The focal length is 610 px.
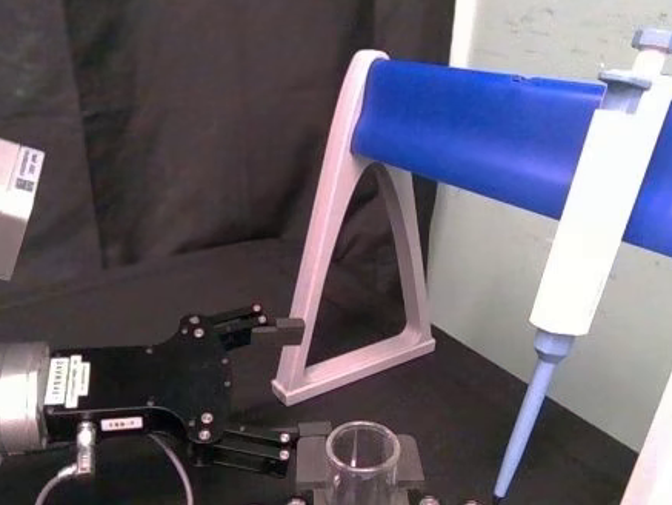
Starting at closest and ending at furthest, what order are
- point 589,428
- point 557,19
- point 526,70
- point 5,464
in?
point 5,464 → point 589,428 → point 557,19 → point 526,70

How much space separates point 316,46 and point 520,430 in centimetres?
58.5

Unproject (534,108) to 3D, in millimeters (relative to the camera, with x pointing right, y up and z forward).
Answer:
(107, 77, 331)

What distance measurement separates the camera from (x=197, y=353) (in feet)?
1.13

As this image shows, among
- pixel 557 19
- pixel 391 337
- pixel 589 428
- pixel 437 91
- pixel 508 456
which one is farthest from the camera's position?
pixel 557 19

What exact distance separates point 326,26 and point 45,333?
1.606 feet

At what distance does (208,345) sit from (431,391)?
0.24 m

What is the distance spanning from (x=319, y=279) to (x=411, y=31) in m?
0.48

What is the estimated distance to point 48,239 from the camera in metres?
0.69

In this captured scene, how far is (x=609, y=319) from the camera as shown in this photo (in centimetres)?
79.4

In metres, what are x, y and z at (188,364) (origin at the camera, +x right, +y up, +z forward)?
(-0.083, -0.063, 0.337)

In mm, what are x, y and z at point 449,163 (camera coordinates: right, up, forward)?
(70, 54, 378)

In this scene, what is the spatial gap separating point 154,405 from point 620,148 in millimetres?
255

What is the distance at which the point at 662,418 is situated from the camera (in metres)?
0.27

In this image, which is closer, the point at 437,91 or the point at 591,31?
the point at 437,91

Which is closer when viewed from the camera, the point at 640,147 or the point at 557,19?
the point at 640,147

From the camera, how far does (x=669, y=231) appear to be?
0.896 feet

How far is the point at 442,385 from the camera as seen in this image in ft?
1.76

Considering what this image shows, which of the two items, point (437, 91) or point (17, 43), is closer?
point (437, 91)

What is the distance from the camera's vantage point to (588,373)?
84.1 centimetres

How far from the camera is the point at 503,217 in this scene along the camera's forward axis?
0.91 m

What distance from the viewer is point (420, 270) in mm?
544

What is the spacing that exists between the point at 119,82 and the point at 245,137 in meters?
0.17
